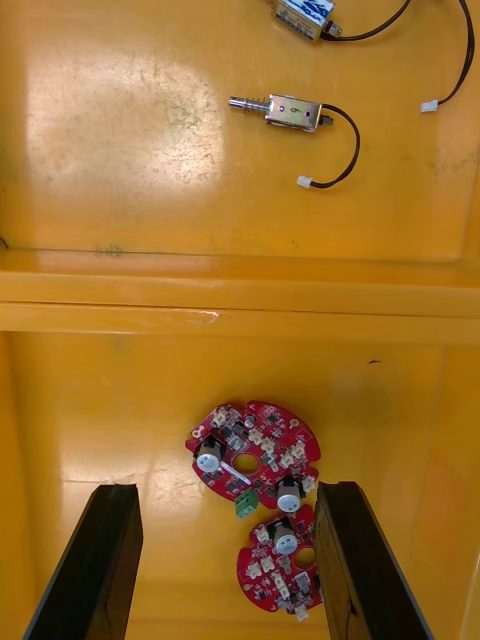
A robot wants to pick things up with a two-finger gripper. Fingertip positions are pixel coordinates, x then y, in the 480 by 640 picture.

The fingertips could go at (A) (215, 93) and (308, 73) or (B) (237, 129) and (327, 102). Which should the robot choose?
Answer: B

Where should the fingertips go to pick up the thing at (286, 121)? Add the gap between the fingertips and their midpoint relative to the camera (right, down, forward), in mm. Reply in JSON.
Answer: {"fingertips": [[265, 145], [279, 79]], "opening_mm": 37, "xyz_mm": [25, -116, 230]}

